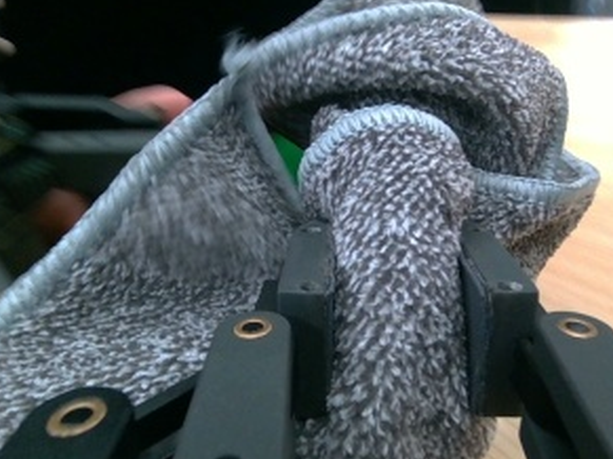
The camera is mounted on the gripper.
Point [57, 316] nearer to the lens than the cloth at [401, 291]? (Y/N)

N.

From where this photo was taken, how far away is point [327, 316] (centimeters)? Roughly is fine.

7 cm.

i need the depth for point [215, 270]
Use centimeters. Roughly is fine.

12 cm.

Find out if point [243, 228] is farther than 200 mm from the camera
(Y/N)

N.

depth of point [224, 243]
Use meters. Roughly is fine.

0.12 m.

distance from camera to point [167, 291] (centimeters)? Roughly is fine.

11 cm.

